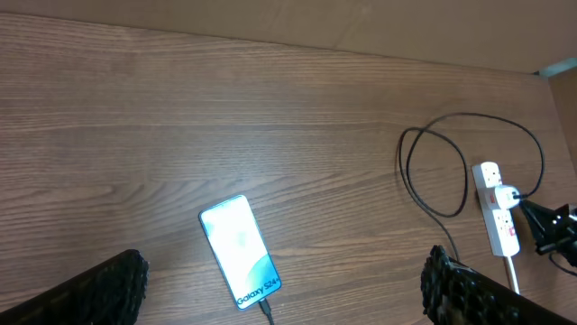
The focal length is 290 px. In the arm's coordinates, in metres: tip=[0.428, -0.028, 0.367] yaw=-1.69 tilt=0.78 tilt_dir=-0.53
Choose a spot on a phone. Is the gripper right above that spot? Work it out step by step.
Phone: at (227, 219)
Spot straight below the gripper: (194, 243)
Offset right in the image ~ 0.044 m
Offset up in the image ~ 0.035 m
Image right, in the arm's axes = (cos(yaw), sin(yaw)) = (cos(-1.69), sin(-1.69)) = (-0.119, -0.993)
Image up, in the arm's axes = (-sin(yaw), cos(yaw)) = (0.993, -0.119)
Move = offset right * image right + offset up * image up = 0.044 * (-0.119, -0.993) + 0.035 * (0.993, -0.119) = (0.030, -0.048) m
Target = tip + move = (0.428, -0.028) + (0.030, -0.048) = (0.458, -0.076) m
Distance to move = sqrt(0.030**2 + (-0.048)**2) = 0.057 m
Lined up (within 0.02 m)? 0.057 >= 0.02, so no
